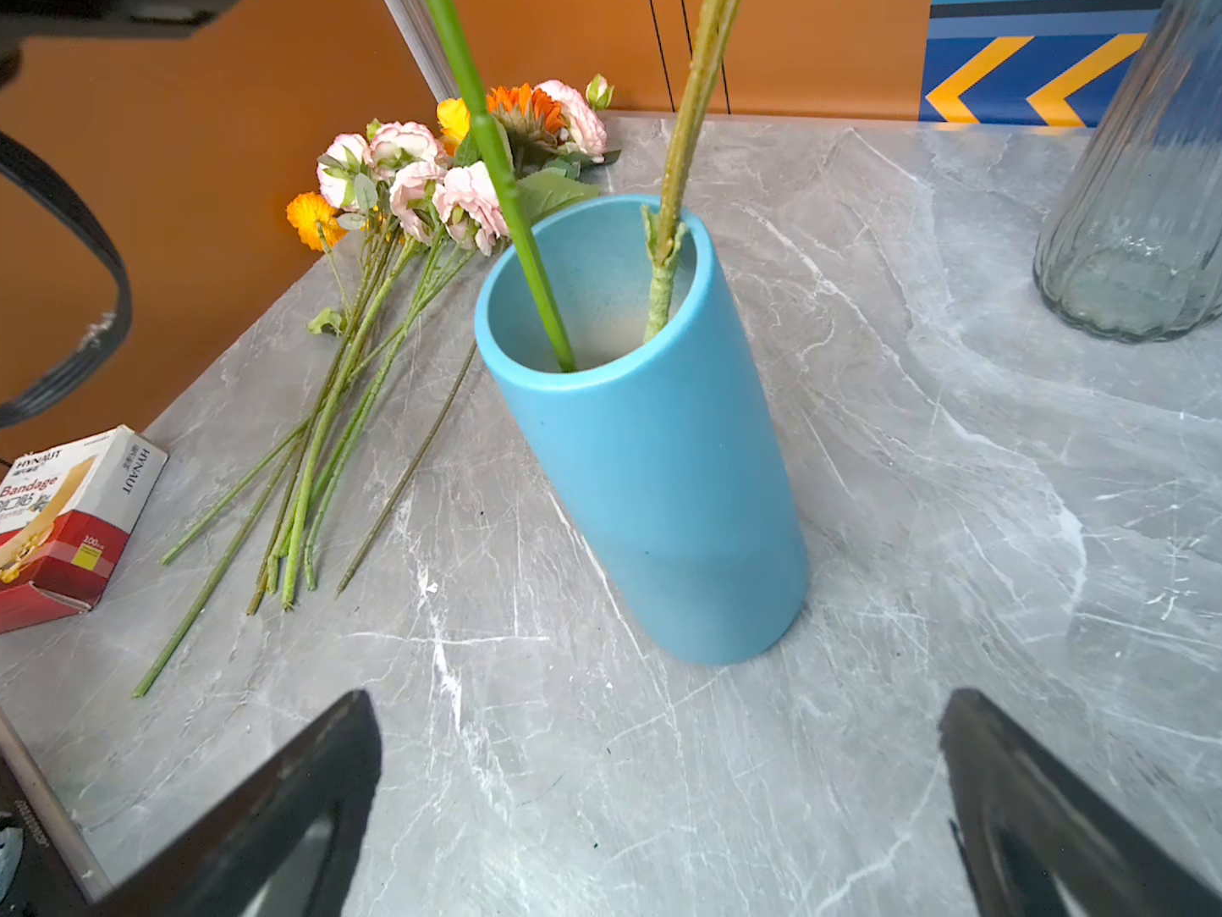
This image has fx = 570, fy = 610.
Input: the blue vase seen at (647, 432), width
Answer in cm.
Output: I'd say 7 centimetres.
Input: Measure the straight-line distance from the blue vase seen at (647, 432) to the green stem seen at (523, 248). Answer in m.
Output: Estimated: 0.06 metres.
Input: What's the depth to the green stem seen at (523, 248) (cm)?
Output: 16 centimetres.
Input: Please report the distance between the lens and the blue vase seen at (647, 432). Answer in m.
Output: It's 0.15 metres away.
